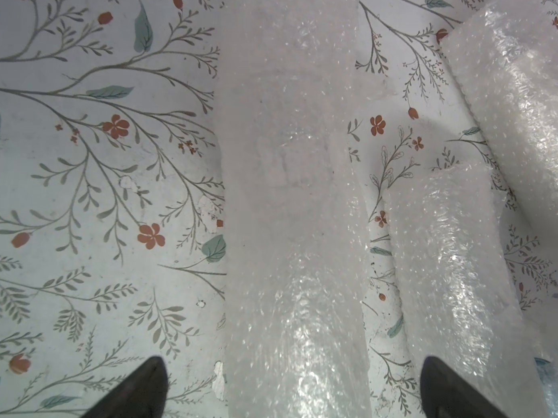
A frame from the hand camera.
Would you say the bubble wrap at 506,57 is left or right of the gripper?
Right.
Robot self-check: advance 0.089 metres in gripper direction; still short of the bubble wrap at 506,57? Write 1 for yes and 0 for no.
1
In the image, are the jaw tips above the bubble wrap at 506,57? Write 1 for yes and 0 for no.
0.
